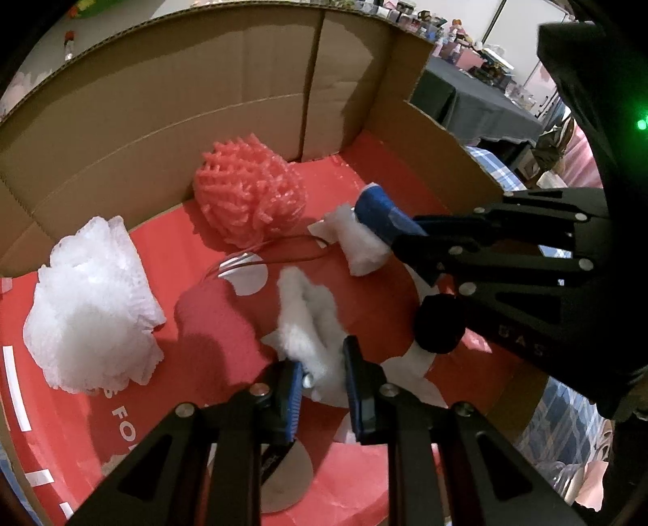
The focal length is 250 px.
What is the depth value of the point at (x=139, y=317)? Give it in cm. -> The depth is 9.3 cm.
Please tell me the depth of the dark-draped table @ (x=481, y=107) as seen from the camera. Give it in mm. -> Approximately 483 mm.
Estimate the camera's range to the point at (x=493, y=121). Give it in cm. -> The depth is 58.0 cm.
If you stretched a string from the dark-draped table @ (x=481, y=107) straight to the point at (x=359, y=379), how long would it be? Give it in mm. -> ~806 mm
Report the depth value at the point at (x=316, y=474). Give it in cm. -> Maybe 10.8 cm.
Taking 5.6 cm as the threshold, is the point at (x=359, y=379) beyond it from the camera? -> yes
